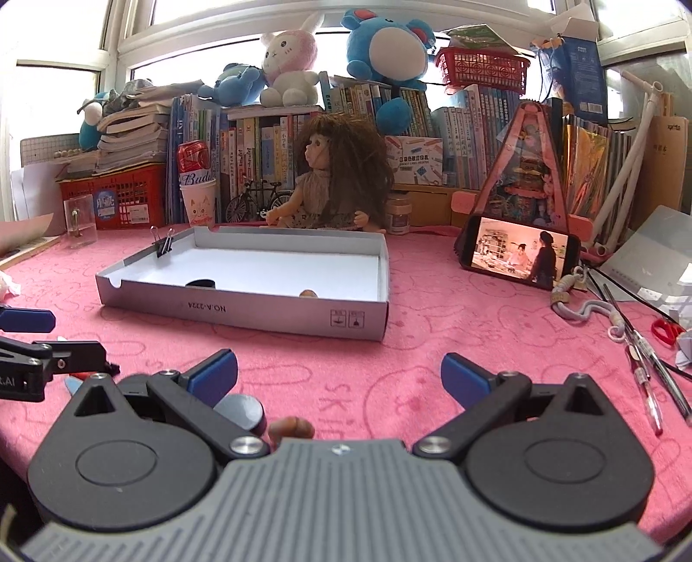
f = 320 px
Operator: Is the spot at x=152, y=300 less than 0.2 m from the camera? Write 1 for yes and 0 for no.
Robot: 0
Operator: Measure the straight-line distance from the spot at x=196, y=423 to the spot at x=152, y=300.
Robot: They're about 255 mm apart.
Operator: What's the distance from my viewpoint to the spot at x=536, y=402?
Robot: Estimated at 76 mm.
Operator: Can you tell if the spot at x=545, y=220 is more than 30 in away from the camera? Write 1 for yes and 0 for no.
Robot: 0
